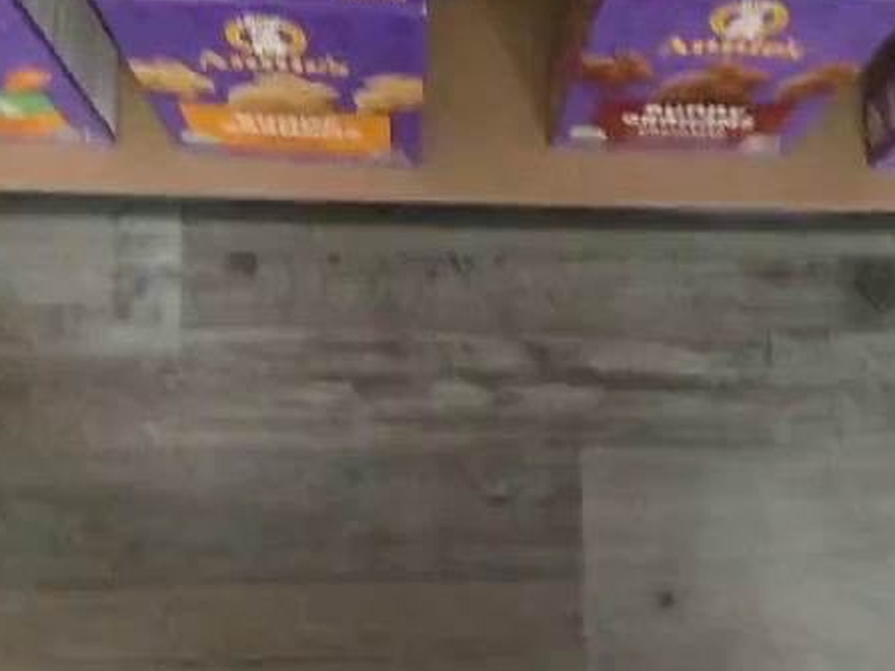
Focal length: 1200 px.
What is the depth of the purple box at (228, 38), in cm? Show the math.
True size ≈ 13.6 cm
Edges: (115, 38), (425, 38)
Size in pixels = 425 - 115 = 310 px
Distance = focal length * true size / size in pixels = 1200 * 13.6 / 310 = 52.6 cm
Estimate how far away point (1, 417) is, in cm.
72.5
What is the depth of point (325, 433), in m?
0.741
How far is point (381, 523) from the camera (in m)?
0.737
